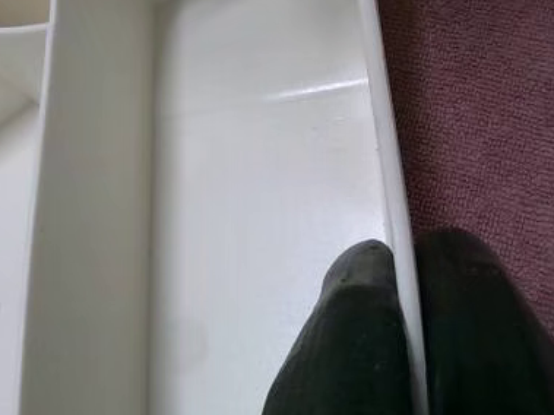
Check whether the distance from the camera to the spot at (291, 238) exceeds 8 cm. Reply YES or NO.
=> YES.
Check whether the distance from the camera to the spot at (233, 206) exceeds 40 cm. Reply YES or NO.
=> NO.
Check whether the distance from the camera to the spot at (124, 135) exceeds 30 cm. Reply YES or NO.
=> NO.
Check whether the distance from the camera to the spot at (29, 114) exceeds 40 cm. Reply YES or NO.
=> NO.
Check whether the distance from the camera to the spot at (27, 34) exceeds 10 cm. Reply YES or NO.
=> YES.
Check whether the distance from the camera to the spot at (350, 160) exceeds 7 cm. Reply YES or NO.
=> YES.
